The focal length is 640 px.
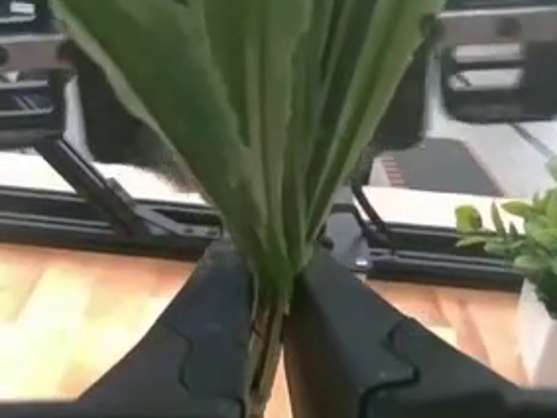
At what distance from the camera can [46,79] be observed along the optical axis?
0.178m

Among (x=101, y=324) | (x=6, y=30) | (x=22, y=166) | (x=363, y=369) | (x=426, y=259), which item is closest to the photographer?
(x=363, y=369)

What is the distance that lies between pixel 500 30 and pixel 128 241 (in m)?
0.413

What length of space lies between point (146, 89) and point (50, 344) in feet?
1.317

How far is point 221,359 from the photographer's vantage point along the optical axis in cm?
6.6

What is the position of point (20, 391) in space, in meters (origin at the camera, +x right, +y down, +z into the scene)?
(-0.164, 0.115, 0.394)

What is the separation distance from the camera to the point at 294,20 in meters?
0.077

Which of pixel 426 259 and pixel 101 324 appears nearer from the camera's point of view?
pixel 101 324

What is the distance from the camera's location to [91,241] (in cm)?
53.8

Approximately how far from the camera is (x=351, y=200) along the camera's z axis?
1.909ft

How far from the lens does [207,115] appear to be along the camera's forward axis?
79mm

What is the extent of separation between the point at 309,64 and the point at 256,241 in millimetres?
25

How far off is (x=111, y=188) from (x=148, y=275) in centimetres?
7.9

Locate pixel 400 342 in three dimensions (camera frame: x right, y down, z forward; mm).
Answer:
(13, 14, 72)

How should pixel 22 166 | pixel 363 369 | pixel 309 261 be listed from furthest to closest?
pixel 22 166 > pixel 309 261 > pixel 363 369

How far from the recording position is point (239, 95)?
7.9cm

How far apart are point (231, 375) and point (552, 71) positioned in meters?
0.163

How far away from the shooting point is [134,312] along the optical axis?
1.570ft

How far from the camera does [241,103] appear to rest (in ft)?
0.260

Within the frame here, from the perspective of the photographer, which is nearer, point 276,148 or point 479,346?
point 276,148

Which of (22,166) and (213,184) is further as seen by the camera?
(22,166)

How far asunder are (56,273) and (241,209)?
0.459 m

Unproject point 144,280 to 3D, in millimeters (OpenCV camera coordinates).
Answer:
(-110, 58, 515)
